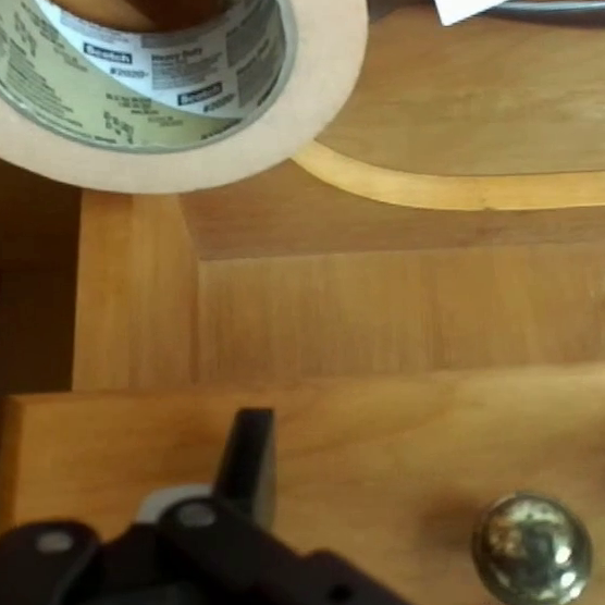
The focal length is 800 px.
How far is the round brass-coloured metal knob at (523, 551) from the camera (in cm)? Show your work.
Real span ≈ 2.3 cm
Opposite edges: (471, 544), (592, 561)
Span in pixels = √((592 − 471)² + (561 − 544)²) = 122 px
Depth = focal length × real span ÷ span in pixels = 800 × 2.3 ÷ 122 = 15.1 cm
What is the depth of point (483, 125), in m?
0.348
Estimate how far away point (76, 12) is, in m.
0.244
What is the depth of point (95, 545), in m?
0.107
